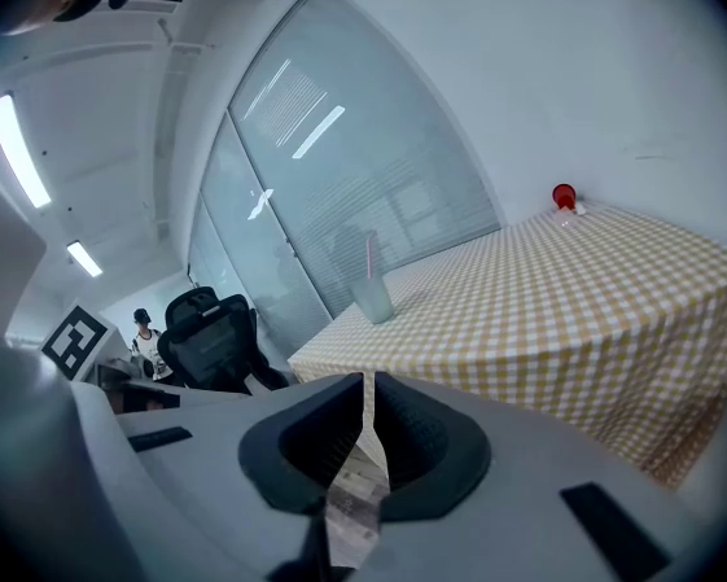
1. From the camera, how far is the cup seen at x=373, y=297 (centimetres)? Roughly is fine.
Estimated at 38 centimetres.
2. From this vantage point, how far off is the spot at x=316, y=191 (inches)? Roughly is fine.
Its depth is about 36 inches.
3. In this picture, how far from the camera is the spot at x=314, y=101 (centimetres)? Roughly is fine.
I'd estimate 68 centimetres.
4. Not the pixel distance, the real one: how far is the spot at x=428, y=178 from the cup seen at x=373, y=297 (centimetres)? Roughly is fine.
55 centimetres or so.
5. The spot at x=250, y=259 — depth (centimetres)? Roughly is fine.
Around 156 centimetres.
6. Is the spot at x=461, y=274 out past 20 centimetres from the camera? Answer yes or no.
yes
